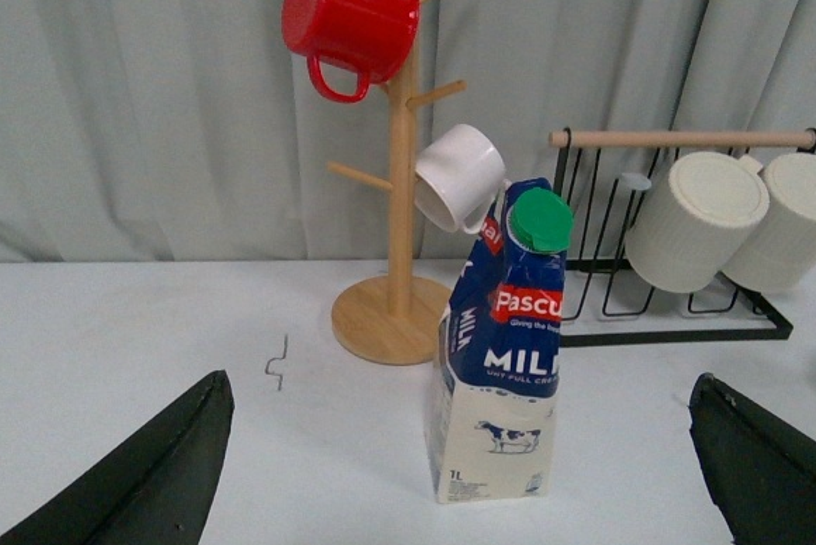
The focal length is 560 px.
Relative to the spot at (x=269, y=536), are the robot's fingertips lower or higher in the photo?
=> higher
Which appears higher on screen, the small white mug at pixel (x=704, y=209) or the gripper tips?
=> the small white mug at pixel (x=704, y=209)
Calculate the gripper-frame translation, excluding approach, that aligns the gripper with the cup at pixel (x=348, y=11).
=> left: 40 millimetres, up: 29 millimetres
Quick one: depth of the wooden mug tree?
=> 521 millimetres
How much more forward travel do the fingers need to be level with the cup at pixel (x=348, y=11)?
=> 293 millimetres
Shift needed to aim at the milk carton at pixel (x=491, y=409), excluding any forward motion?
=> right: 43 millimetres, down: 159 millimetres
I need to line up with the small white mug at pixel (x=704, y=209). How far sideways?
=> right: 217 millimetres
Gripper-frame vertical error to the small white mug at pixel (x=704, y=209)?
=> down: 105 millimetres
